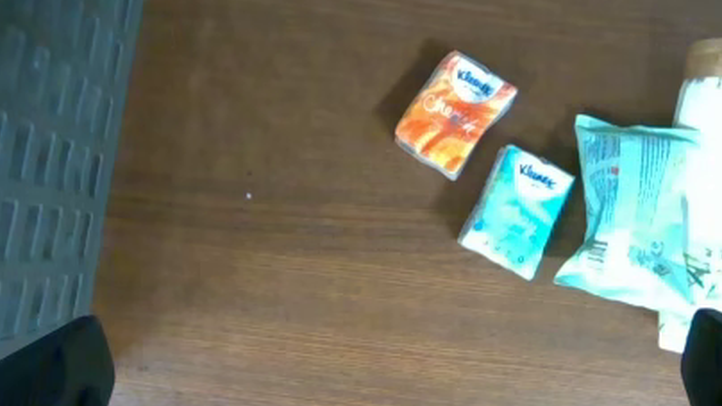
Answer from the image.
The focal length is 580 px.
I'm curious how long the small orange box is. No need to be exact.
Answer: 8 cm
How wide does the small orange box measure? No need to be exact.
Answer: 5 cm
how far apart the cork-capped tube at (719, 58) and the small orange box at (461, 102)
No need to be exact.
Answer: 18 cm
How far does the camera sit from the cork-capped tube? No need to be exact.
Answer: 39 cm
